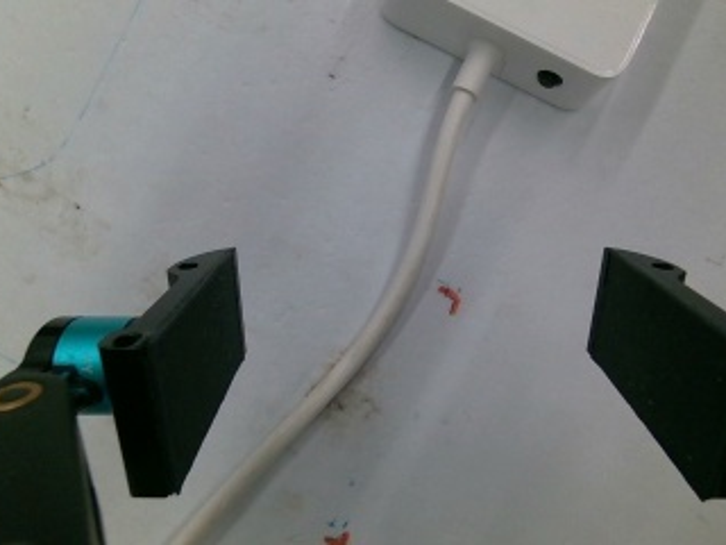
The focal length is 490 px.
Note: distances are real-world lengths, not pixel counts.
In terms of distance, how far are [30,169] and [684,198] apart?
0.244 metres

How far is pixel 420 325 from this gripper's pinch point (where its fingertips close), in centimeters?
7.0

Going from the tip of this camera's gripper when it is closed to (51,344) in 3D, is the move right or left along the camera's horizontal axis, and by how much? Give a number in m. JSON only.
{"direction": "left", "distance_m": 0.062}

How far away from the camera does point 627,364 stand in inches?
3.78

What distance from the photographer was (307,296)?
0.182 metres

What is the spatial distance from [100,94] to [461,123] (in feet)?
0.434

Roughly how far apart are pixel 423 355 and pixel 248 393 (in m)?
0.065

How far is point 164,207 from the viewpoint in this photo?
0.597 feet

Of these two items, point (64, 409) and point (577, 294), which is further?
point (577, 294)

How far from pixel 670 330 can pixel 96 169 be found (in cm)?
18.6

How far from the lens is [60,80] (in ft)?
0.599

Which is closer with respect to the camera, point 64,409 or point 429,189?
point 64,409

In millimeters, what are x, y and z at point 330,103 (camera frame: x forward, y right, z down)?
(183, -12, -63)

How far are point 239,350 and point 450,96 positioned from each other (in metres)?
0.124

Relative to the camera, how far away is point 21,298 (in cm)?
18.1

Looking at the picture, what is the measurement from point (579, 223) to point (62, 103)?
0.646 feet

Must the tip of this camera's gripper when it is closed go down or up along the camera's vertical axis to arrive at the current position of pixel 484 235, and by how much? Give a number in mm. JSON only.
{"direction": "up", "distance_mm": 21}

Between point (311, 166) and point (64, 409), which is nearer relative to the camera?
point (64, 409)

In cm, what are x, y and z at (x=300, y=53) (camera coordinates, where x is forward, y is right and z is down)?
(18.3, -2.3, -8.1)

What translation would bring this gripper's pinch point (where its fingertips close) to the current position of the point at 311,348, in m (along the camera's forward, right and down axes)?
(0.068, -0.031, 0.020)

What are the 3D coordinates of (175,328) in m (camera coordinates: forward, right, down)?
(0.078, -0.029, 0.009)

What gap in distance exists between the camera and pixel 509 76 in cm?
17.7

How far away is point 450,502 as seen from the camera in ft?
0.592

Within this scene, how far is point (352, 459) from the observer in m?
0.180

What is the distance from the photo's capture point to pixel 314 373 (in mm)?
181
